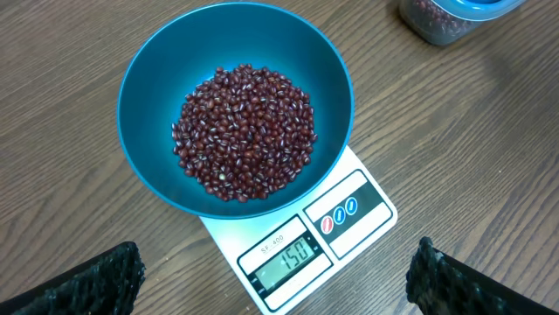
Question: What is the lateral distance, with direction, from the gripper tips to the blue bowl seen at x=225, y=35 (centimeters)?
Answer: Estimate: 4.7 cm to the left.

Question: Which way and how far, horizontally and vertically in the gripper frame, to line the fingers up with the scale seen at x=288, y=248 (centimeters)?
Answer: Go 0.8 cm to the right and 11.2 cm down.

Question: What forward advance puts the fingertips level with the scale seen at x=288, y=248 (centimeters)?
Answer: That'd be 12.2 cm.

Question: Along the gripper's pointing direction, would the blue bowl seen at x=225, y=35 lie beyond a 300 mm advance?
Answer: No

